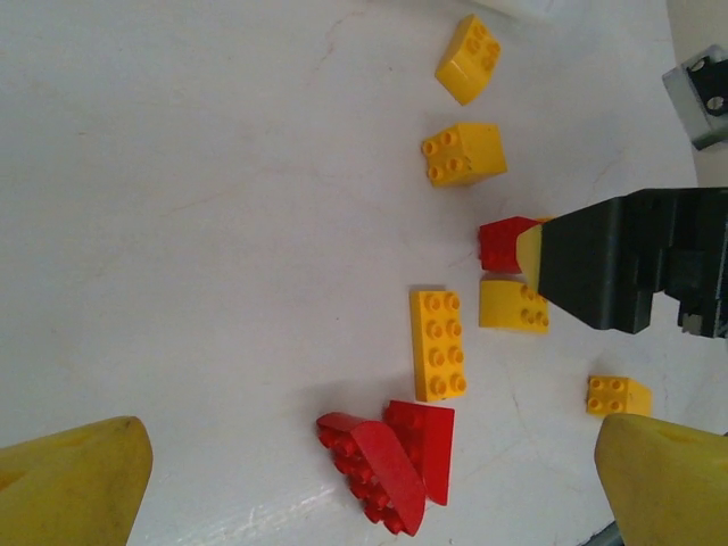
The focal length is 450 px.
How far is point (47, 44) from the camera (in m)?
0.176
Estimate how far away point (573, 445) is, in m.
0.345
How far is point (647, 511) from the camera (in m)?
0.078
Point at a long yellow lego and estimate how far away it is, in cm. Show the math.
Position in the image: (436, 309)
Opposite edges: (435, 291), (441, 398)
Size in pixels = sqrt((441 - 435)^2 + (398 - 291)^2) = 107 px
Real size ≈ 6.1 cm
Depth = focal length * real size / size in pixels = 450 * 6.1 / 107 = 25.7 cm
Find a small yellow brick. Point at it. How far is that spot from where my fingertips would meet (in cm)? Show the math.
Where the fingertips would meet: at (372, 438), depth ≈ 9.4 cm
Small yellow brick: at (512, 306), depth ≈ 29.3 cm
Ahead = object depth - fingertip depth = 29.3 - 9.4 = 19.9 cm
Right of the fingertips ≈ 9.5 cm
Down from the fingertips ≈ -1.2 cm
Total distance = sqrt(ahead^2 + right^2 + down^2) = sqrt(19.9^2 + 9.5^2 + (-1.2)^2) = 22.1 cm
